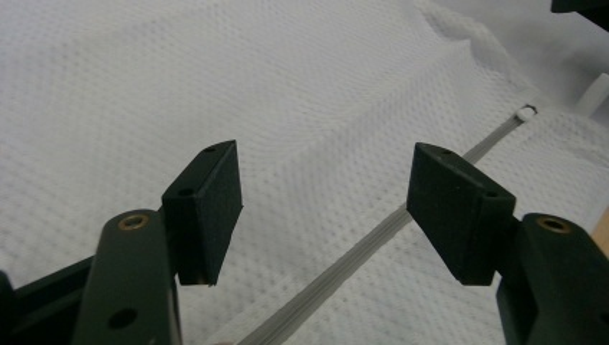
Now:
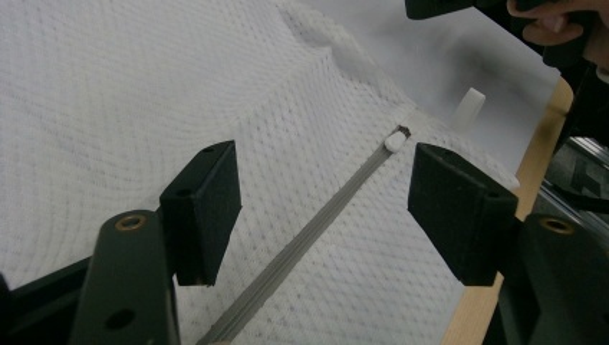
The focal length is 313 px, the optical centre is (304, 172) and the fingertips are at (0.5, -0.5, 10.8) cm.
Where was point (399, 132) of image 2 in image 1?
[528, 108]
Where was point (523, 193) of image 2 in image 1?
out of view
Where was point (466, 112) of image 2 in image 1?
[594, 96]
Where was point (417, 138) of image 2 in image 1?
[544, 115]
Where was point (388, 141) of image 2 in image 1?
[521, 112]
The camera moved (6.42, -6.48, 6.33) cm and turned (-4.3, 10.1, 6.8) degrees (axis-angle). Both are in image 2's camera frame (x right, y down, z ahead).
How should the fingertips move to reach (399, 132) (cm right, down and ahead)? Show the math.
In image 1: (528, 108)
Lens distortion: small
Without the rotation = (528, 108) rotated by (4.3, -10.1, -6.8) degrees = (447, 70)
Disparity in y = 70 - 132 = -62 px
Pixels from centre = 70 - 172 = -102 px
Depth = (focal length * move down - pixels from centre * move ahead) / disparity = (313 * (-6.48) - (-102) * 6.33) / (-62) = (-2028.24 - (-645.66)) / (-62) = -1382.58 / (-62) = 22.3 cm
Right of the camera = (x - centre x) * depth / focal length = (399 - 304) * 22.3 / 313 = 6.8 cm
Down from the camera = (y - centre y) * depth / focal length = (132 - 172) * 22.3 / 313 = -2.8 cm
Offset = (right, down, depth) - fingertips = (6.8, -2.8, 22.3) - (0.5, -0.5, 10.8) = (6.3, -2.3, 11.5) cm
Between the fingers? no
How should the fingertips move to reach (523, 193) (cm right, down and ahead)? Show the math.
In image 1: out of view, so can't triangulate
Depth ~ 24.7 cm
Right of the camera ~ 17.5 cm
Down from the camera ~ 1.6 cm
Offset = (right, down, depth) - fingertips = (17.5, 1.6, 24.7) - (0.5, -0.5, 10.8) = (17.0, 2.1, 13.9) cm
Between the fingers? no
